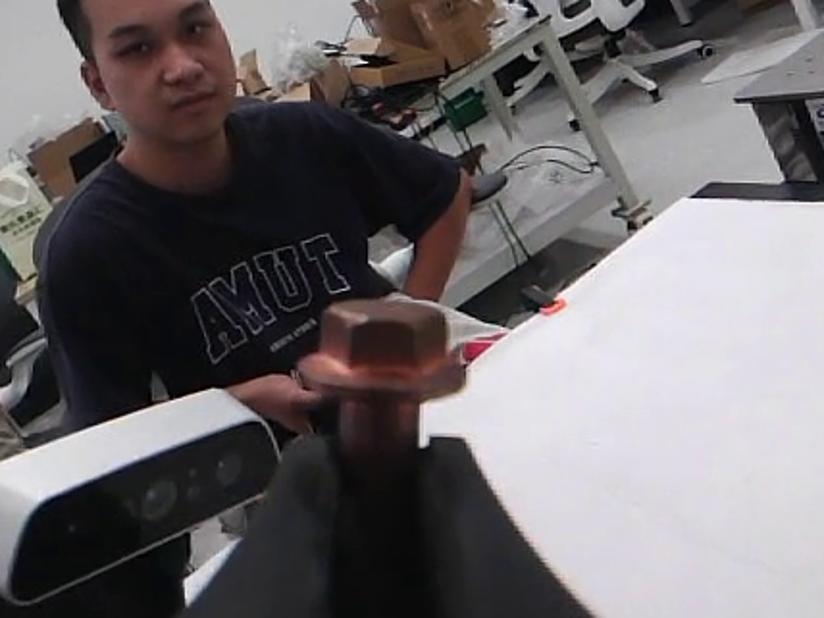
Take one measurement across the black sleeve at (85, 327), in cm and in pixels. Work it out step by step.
Actual span ~ 10.4 cm
Edge pixels: (49, 336), (139, 315)
Span in pixels = sqrt((139 - 49)**2 + (336 - 315)**2) = 92 px
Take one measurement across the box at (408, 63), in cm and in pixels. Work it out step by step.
Actual span ~ 20.3 cm
Edge pixels: (360, 63), (445, 63)
Span in pixels = 445 - 360 = 85 px
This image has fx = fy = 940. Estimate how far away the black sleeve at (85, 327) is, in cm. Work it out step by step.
Distance from the camera = focal length * actual span / span in pixels = 940 * 10.4 / 92 = 106.3 cm
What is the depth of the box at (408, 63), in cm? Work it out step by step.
Distance from the camera = focal length * actual span / span in pixels = 940 * 20.3 / 85 = 224.5 cm
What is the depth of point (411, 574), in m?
0.103
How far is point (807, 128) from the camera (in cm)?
76.7
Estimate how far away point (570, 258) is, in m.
2.442
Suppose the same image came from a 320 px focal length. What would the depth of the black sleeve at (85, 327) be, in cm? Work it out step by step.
Distance from the camera = focal length * actual span / span in pixels = 320 * 10.4 / 92 = 36.2 cm
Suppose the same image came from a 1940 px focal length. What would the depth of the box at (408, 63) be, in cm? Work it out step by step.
Distance from the camera = focal length * actual span / span in pixels = 1940 * 20.3 / 85 = 463.3 cm
